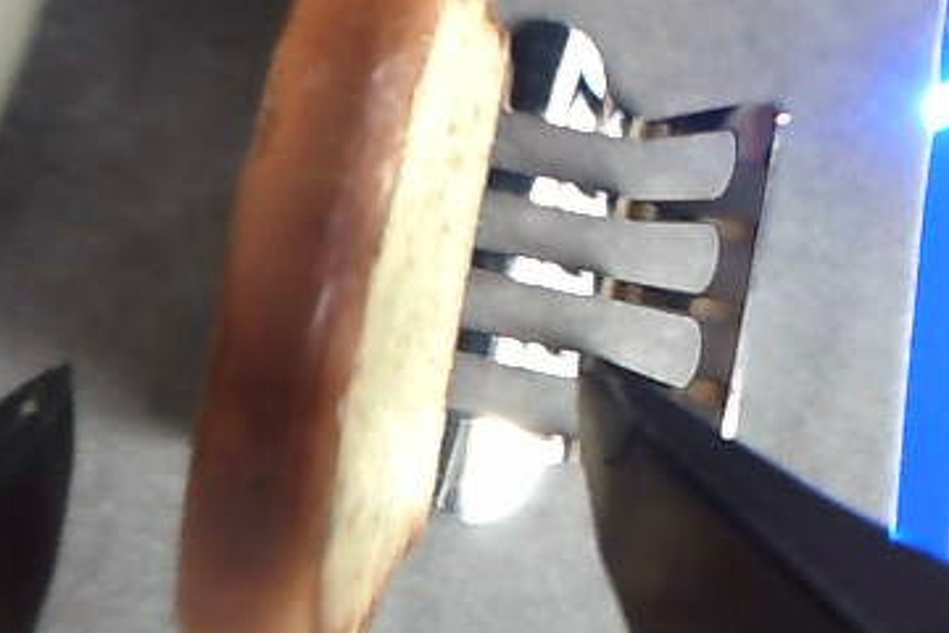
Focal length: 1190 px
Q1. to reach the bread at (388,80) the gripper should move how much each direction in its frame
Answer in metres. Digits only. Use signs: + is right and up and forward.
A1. (+0.006, +0.029, +0.036)

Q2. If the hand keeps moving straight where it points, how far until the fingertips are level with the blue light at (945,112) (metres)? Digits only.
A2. 0.168

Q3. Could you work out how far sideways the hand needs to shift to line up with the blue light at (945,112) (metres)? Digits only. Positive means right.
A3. +0.146

